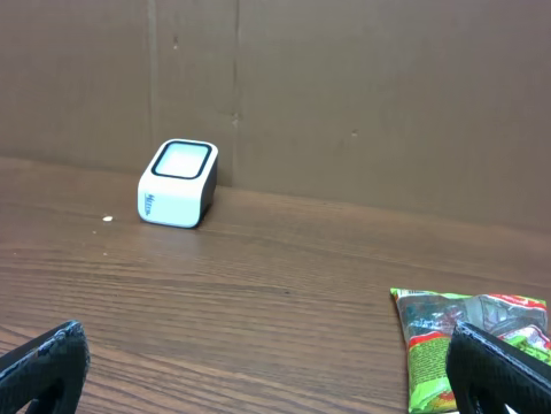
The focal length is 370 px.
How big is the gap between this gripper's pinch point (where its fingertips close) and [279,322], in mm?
280

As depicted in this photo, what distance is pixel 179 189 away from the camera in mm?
493

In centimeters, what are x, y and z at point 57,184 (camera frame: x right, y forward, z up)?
(-36.2, 60.6, 3.7)

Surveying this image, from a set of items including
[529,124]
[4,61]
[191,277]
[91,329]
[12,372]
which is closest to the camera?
[12,372]

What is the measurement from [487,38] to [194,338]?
52.6cm

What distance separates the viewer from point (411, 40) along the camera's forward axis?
1.706ft

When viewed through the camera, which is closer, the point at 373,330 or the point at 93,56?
the point at 373,330

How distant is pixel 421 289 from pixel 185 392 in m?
0.28

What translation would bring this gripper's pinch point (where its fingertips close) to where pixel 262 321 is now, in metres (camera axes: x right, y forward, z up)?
(-0.010, 0.268, -0.077)

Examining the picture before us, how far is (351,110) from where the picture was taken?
1.878ft

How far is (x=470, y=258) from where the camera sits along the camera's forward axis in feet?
1.65

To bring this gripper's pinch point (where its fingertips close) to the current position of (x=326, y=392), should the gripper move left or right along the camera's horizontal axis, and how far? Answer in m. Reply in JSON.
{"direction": "right", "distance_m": 0.043}

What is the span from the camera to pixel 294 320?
367mm

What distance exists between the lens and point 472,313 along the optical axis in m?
0.34

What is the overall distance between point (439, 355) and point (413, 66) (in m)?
0.40

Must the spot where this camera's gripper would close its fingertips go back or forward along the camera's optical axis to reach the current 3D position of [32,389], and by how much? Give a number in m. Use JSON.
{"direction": "back", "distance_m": 0.022}

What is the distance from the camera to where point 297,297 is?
0.40 metres

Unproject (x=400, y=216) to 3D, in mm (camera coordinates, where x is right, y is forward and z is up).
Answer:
(199, 600, -16)

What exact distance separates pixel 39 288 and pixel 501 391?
41.9cm

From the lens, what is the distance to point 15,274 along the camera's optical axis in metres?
0.39

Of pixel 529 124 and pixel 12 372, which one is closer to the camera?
pixel 12 372

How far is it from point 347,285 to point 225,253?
152mm

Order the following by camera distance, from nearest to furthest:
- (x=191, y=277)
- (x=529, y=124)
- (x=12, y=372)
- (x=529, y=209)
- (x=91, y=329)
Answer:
(x=12, y=372), (x=91, y=329), (x=191, y=277), (x=529, y=124), (x=529, y=209)

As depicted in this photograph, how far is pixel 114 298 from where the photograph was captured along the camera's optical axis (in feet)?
1.22

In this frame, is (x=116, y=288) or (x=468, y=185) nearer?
(x=116, y=288)

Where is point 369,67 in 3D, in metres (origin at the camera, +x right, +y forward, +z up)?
(0.136, 0.543, 0.203)

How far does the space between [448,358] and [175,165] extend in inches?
18.81
